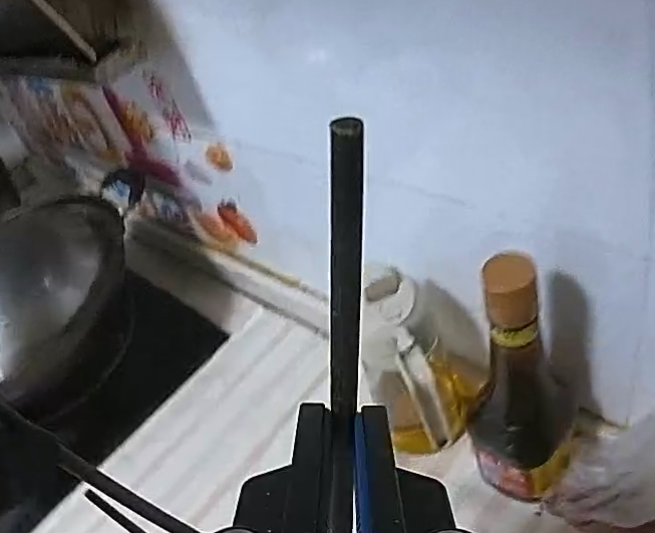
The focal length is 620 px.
Less than 30 cm between the lens and the point at <219, 54>? No.
distance camera the point at <41, 233>
In cm, please. Roughly is fine. 67 cm.
What is the distance between the camera and the point at <515, 193>? In cm, please. Roughly is fine. 36 cm.
Identify whichever of the point at <549, 125> and the point at <84, 7> lies farther from the camera. The point at <84, 7>.
If I'm looking through this camera, how far away is the point at <34, 321>? In cm, please. Roughly is fine. 61 cm.
